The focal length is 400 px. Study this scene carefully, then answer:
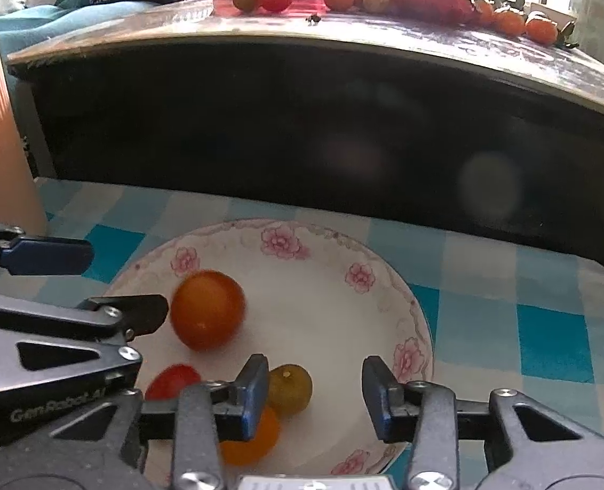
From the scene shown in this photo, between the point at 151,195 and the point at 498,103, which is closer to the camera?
the point at 498,103

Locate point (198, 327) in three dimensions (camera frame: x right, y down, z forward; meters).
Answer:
(-0.050, 0.039, 0.184)

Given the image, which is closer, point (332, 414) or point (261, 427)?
point (261, 427)

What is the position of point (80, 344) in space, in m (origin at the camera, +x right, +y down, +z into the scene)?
(-0.064, 0.028, 0.100)

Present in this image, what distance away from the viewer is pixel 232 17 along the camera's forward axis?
11.30 inches

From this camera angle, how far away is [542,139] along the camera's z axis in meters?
0.209

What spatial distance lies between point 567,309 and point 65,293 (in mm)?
355

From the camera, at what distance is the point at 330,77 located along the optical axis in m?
0.225

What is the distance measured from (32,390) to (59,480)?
3.2 centimetres

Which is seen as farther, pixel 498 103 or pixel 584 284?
pixel 584 284

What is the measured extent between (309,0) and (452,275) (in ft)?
1.354

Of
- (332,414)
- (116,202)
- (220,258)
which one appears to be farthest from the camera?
(116,202)

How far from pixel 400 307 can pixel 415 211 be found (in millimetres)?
96

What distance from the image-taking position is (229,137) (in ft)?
0.907

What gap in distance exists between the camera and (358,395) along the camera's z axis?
185 mm

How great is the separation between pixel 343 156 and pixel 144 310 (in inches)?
6.53

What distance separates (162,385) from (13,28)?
1.954ft

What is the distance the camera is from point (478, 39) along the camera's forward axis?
0.282 metres

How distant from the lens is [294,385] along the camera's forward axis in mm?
171

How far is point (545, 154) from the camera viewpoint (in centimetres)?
21.5

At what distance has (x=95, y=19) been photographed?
1.351 ft

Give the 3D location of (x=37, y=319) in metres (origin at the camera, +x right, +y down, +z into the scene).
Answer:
(-0.081, 0.021, 0.100)

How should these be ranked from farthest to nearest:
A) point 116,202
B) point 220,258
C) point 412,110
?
1. point 116,202
2. point 220,258
3. point 412,110
